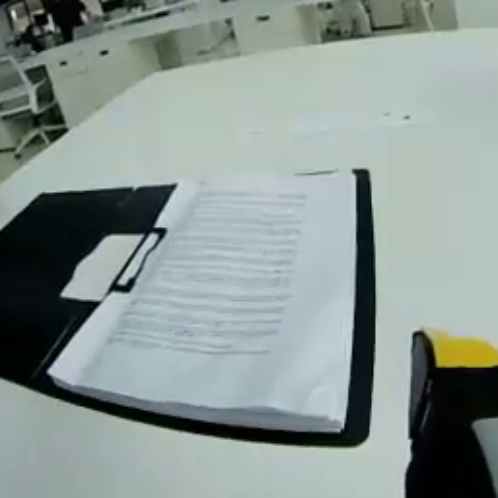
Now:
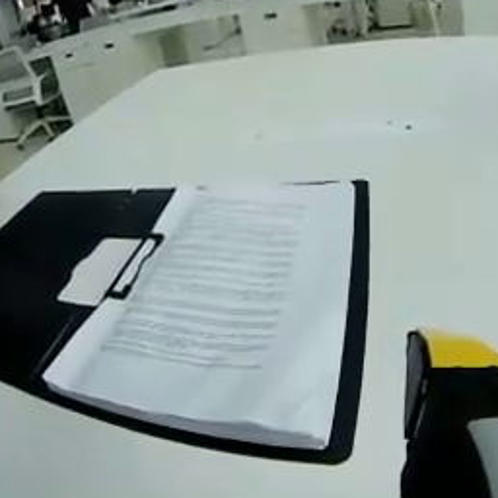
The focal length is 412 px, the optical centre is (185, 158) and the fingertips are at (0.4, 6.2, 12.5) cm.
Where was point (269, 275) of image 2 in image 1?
[274, 262]
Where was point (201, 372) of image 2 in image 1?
[210, 360]
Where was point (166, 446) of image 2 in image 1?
[174, 436]
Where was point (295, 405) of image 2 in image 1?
[308, 389]
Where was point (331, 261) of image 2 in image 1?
[335, 247]
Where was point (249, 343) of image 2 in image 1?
[258, 329]
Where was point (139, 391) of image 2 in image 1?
[148, 382]
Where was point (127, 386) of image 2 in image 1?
[135, 377]
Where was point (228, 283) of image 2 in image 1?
[233, 271]
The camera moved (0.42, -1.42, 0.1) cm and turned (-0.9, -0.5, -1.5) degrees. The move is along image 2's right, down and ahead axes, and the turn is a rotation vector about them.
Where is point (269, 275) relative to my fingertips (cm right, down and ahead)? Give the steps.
Match in image 1: (274, 262)
Lens distortion: too large to triangulate
Depth ~ 33.5 cm
Right of the camera ~ 7.1 cm
Down from the camera ~ 9.9 cm
From the fingertips = (right, down, depth) - fingertips = (7.1, 9.9, 33.5) - (0.4, 6.2, 12.5) = (6.7, 3.7, 21.0) cm
Between the fingers? no
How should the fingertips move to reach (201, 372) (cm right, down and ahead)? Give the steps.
Match in image 1: (210, 360)
Lens distortion: too large to triangulate
Depth ~ 25.8 cm
Right of the camera ~ 1.1 cm
Down from the camera ~ 14.8 cm
From the fingertips = (right, down, depth) - fingertips = (1.1, 14.8, 25.8) - (0.4, 6.2, 12.5) = (0.7, 8.6, 13.3) cm
Between the fingers? no
